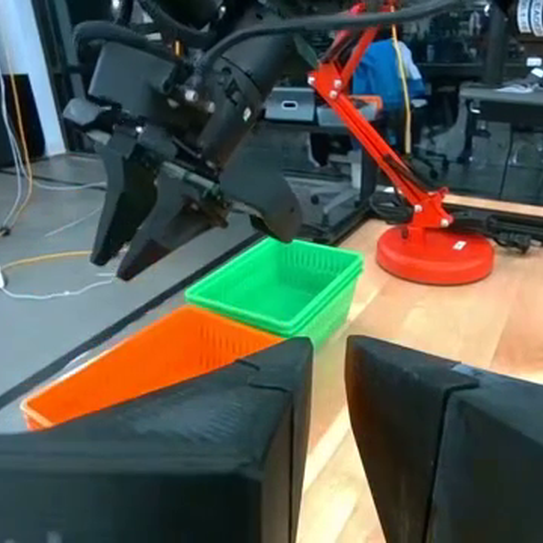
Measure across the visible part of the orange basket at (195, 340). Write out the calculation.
Physical size ≈ 16.0 cm
Edges: (21, 404), (238, 323)
Apparent size = √((238 − 21)² + (404 − 323)²) = 232 px
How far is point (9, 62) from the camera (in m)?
3.99
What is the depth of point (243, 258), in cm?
51.4
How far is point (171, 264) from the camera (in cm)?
259.0
